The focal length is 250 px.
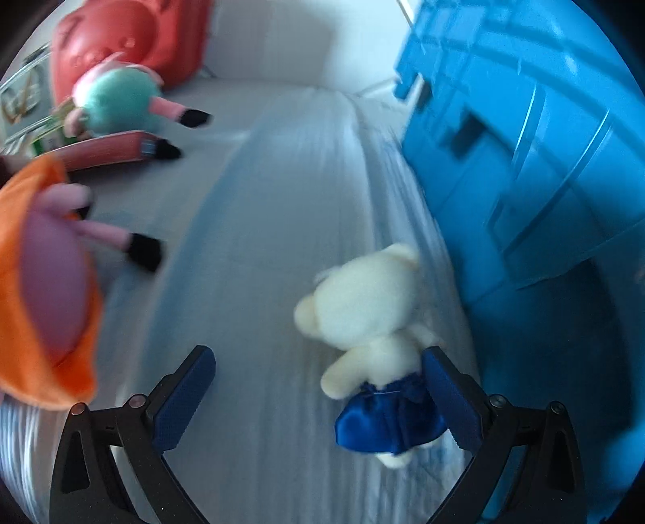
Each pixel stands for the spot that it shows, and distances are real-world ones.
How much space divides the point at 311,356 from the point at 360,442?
0.052 metres

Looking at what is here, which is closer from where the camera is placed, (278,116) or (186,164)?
(186,164)

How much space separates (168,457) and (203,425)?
0.028m

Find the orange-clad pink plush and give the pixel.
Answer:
(44, 290)

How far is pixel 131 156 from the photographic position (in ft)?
0.470

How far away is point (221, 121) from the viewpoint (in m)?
0.235

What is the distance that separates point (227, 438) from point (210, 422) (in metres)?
0.011

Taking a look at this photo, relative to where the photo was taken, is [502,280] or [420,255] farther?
[420,255]

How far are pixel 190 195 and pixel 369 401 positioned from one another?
0.176m

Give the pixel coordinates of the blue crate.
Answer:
[524, 161]

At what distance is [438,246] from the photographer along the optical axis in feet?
0.658

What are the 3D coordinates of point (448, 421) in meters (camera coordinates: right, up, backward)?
(0.049, -0.055, -0.072)

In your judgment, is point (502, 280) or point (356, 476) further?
point (502, 280)

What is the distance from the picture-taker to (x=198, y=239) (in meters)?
0.145

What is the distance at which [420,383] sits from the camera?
0.303 ft

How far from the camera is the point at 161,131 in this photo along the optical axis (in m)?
0.201

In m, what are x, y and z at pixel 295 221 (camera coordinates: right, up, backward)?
(-0.016, 0.038, -0.172)

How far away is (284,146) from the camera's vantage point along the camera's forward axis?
0.226 m

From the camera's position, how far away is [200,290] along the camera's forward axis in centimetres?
12.8
